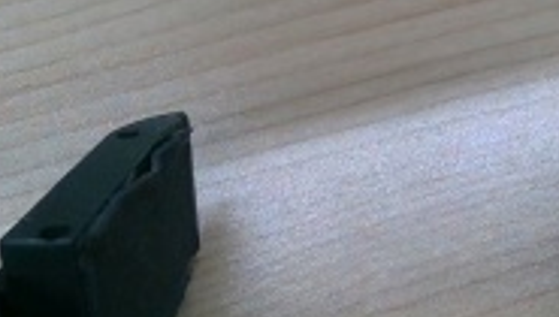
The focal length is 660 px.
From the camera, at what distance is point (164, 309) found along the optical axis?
0.08 metres

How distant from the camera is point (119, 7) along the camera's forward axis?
0.430 feet

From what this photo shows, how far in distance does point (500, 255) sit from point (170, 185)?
0.172ft

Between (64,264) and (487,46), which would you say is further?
(487,46)

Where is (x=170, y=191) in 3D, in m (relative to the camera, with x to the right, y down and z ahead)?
(-0.013, 0.004, 0.085)

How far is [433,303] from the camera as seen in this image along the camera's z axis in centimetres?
9.9

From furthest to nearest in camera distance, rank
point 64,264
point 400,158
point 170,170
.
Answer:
point 400,158 > point 170,170 > point 64,264

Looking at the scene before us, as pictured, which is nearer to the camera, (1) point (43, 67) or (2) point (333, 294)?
(2) point (333, 294)

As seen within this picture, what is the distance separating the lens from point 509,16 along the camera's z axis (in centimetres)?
12.1

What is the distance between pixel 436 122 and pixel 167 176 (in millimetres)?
51

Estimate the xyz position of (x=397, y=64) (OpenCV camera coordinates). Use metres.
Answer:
(0.022, -0.017, 0.119)

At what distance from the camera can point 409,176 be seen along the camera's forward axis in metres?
0.11

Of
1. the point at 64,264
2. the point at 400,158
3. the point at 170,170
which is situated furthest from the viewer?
the point at 400,158

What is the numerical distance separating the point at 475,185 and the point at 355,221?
0.02 metres

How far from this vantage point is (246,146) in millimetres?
115

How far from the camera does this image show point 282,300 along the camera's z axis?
102 mm

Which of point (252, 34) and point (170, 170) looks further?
point (252, 34)

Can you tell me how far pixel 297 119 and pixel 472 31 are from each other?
38 mm

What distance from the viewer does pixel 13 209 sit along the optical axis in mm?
114

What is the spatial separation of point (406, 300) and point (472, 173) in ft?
0.08

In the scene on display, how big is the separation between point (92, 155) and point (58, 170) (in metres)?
0.04

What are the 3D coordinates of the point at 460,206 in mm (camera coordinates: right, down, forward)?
(30, 8, 106)

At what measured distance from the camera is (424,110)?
0.375ft
